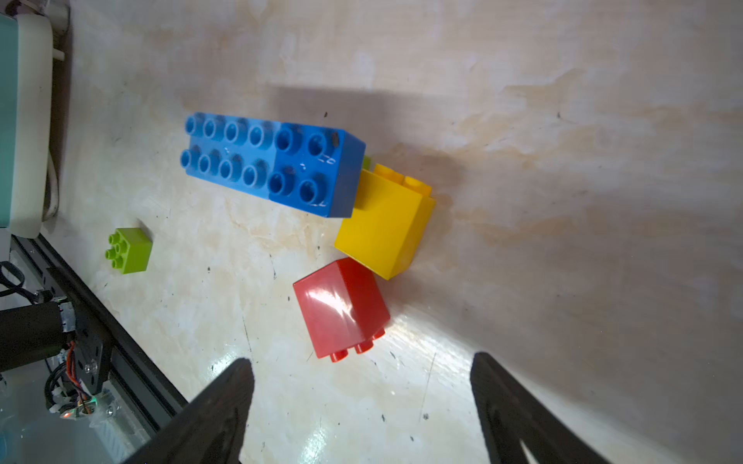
Question: the red lego brick near column 339, row 297, width
Measure in mm. Answer in a sentence.
Answer: A gripper closing on the red lego brick near column 339, row 297 needs an opening of about 43 mm.

Question: Which has the lower depth value, the red lego brick near column 339, row 297 or the blue brick near column 295, row 165? Answer in a sentence.
Answer: Depth-wise, of the red lego brick near column 339, row 297 and the blue brick near column 295, row 165, the nearer is the blue brick.

